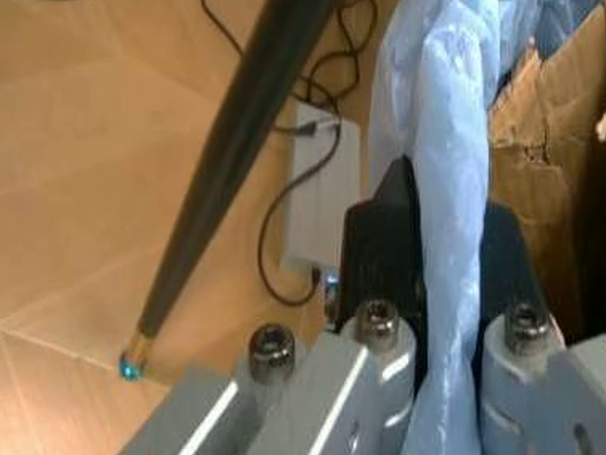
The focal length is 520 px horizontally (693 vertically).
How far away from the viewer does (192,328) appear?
2.683 ft

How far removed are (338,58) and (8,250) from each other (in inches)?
26.42

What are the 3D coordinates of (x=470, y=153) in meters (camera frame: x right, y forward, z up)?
(0.031, 0.093, 0.010)

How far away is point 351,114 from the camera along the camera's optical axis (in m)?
1.089

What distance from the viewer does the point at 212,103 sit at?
983mm

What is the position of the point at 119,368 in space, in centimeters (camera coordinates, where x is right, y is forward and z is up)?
(-24.5, 76.5, -14.4)

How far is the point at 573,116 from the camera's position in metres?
0.132

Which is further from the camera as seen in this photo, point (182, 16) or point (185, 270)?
point (182, 16)

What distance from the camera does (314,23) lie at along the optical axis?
383 millimetres

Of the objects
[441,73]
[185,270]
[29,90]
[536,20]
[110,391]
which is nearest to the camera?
[441,73]

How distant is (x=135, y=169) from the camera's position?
0.883 meters

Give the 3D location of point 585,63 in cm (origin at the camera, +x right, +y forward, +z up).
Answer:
(7.6, 12.9, 3.3)

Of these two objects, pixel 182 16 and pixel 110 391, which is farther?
pixel 182 16

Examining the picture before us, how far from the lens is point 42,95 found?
0.876 meters

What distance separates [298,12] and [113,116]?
2.004 ft

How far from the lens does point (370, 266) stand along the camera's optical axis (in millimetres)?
100

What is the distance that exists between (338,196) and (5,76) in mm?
543

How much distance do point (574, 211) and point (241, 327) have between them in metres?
0.738

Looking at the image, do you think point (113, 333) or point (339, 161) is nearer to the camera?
point (113, 333)

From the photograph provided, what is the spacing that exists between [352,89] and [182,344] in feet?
1.812

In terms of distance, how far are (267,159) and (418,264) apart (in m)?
0.885

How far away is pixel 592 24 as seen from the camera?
5.00 inches

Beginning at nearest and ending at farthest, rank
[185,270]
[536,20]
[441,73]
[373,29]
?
[441,73] → [536,20] → [185,270] → [373,29]
